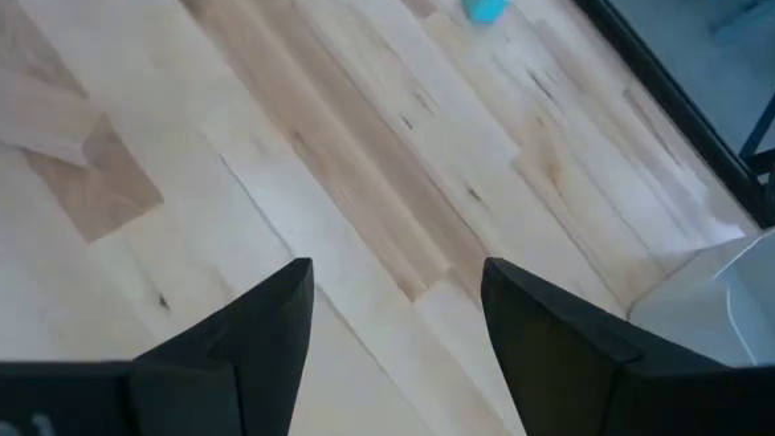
How far must the arm move sideways so the gripper is aligned with the blue block located at (485, 0), in cm?
Answer: Right by 10.6 cm.
Estimate how far from the lens the blue block located at (485, 0) is. [cm]
Answer: 40.1 cm.
Would moving the gripper 7 cm in its pointing direction leave it still before the plain tan wooden block located at (24, 113)?
Answer: Yes.
How far must the end effector travel sideways and vertically to aim directly at the plain tan wooden block located at (24, 113), in cm?
Answer: Left by 19.9 cm / up by 2.1 cm.
